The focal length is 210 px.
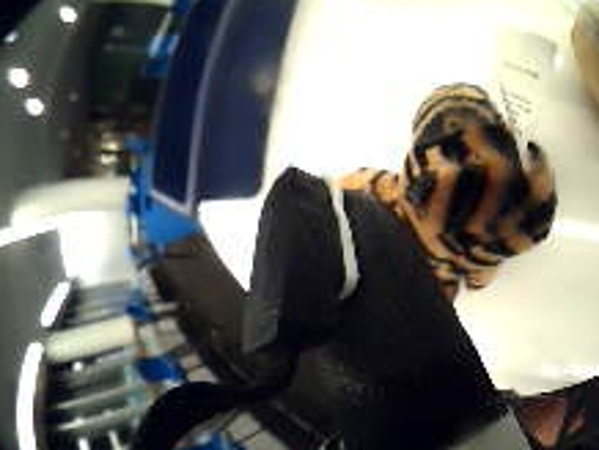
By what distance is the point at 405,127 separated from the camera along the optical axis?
0.15 metres

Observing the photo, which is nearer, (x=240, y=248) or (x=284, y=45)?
(x=284, y=45)

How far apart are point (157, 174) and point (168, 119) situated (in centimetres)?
10.1

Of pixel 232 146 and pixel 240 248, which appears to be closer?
pixel 232 146

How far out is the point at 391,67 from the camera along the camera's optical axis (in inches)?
5.85

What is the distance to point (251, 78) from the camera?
213mm

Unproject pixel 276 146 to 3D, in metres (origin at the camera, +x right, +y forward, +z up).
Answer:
(-0.028, 0.250, 0.096)

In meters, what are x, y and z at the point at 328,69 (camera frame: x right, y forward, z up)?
(0.031, 0.190, 0.163)

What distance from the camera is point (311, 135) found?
214mm

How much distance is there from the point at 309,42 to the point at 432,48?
146 millimetres

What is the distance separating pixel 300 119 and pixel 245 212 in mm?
153

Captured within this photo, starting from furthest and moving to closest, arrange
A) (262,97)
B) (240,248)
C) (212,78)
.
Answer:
(240,248)
(262,97)
(212,78)

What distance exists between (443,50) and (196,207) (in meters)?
0.27

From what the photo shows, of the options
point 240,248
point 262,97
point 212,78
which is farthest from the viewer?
point 240,248

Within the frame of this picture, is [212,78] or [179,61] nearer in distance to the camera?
[212,78]

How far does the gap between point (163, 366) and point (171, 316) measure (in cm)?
152.2

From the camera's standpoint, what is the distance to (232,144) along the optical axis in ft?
0.73

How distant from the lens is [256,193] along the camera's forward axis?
0.27 meters

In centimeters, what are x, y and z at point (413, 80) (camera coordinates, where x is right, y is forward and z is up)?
(9.4, 13.9, 11.8)

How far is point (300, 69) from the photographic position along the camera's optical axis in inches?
8.39

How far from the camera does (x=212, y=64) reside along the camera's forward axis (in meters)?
0.16

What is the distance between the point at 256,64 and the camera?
211 millimetres

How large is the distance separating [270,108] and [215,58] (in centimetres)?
9.7
